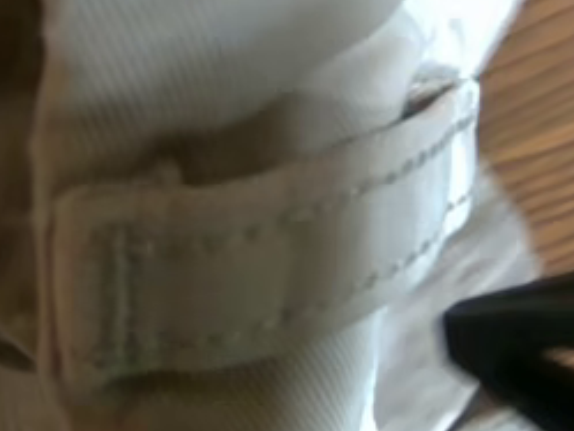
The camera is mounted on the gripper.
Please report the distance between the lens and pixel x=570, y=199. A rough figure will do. About 30 centimeters from the camera.
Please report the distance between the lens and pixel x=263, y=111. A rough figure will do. About 8 centimeters from the camera.
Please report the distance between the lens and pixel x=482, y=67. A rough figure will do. About 27 centimeters from the camera.
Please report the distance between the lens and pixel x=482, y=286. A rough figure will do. About 29 centimeters from the camera.
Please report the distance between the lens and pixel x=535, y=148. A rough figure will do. About 29 centimeters from the camera.
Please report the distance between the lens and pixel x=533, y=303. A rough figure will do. About 17 centimeters from the camera.
